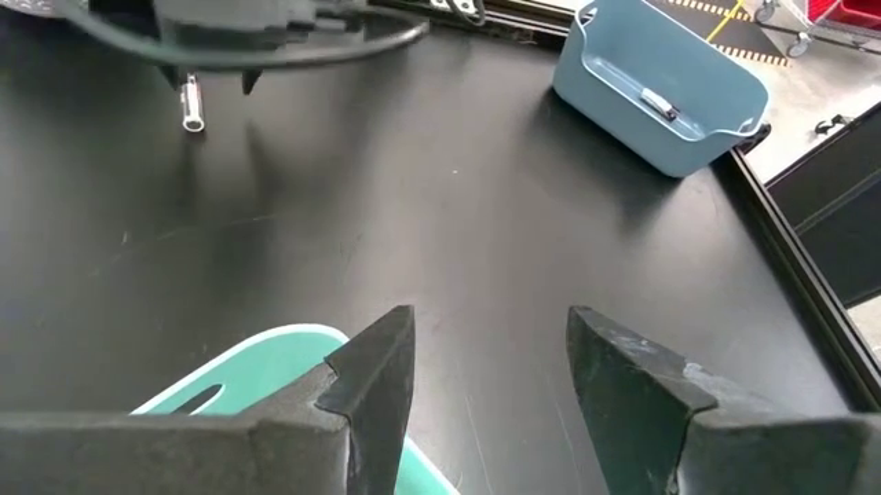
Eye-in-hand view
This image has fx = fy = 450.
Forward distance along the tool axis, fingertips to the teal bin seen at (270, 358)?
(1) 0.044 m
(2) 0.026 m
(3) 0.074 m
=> 3
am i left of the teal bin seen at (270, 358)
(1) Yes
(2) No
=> 2
